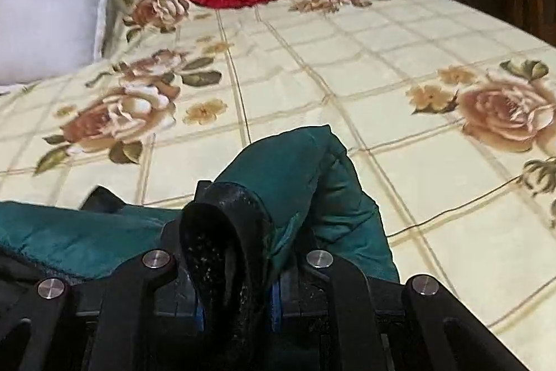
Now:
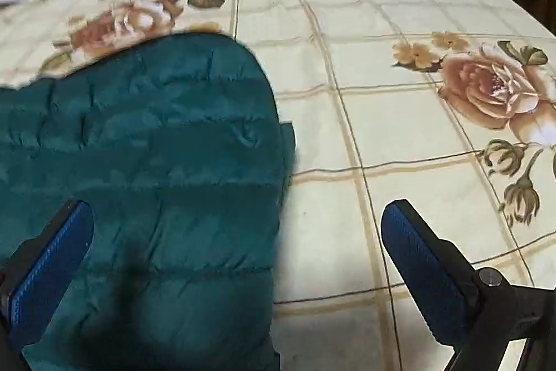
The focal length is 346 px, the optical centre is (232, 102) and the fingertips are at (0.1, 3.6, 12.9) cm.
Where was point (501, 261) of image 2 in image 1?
out of view
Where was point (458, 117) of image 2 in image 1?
[488, 150]
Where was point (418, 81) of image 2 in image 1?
[441, 124]
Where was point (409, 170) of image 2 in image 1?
[461, 215]
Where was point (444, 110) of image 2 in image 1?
[474, 146]
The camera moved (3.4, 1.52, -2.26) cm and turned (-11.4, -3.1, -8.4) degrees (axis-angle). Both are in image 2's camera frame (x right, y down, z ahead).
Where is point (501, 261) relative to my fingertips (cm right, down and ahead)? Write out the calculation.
In image 1: out of view, so can't triangulate
Depth by eye ≈ 15.3 cm
Right of the camera ≈ 17.3 cm
Down from the camera ≈ 10.2 cm
Offset = (right, down, depth) - fingertips = (17.3, 10.2, 15.3) - (0.1, 3.6, 12.9) = (17.2, 6.6, 2.4) cm
Between the fingers? no
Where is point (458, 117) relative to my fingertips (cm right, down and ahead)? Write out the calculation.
In image 1: (488, 150)
Lens distortion: too large to triangulate
Depth by eye ≈ 25.7 cm
Right of the camera ≈ 19.9 cm
Down from the camera ≈ 1.3 cm
Offset = (right, down, depth) - fingertips = (19.9, 1.3, 25.7) - (0.1, 3.6, 12.9) = (19.8, -2.3, 12.8) cm
Between the fingers? no
